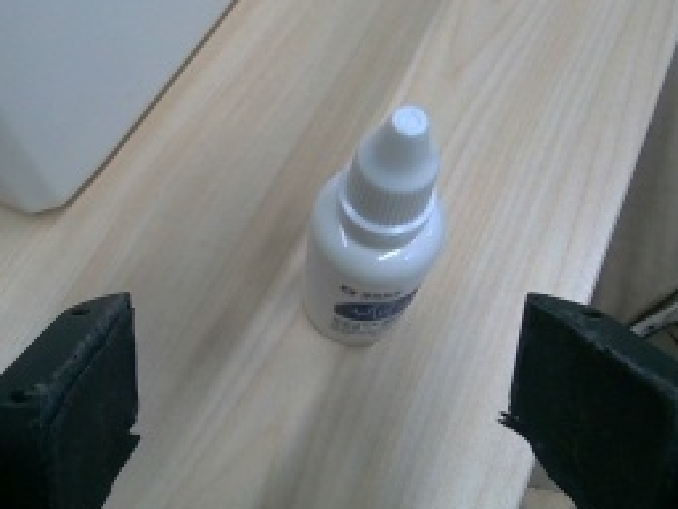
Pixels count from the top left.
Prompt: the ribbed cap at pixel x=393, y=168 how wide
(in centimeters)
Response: 1.5 centimeters

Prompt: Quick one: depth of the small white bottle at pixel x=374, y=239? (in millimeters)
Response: 119 millimeters

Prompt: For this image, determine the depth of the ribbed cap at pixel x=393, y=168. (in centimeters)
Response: 10.3 centimeters

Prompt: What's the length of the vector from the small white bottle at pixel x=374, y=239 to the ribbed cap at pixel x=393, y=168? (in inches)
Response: 0.8 inches

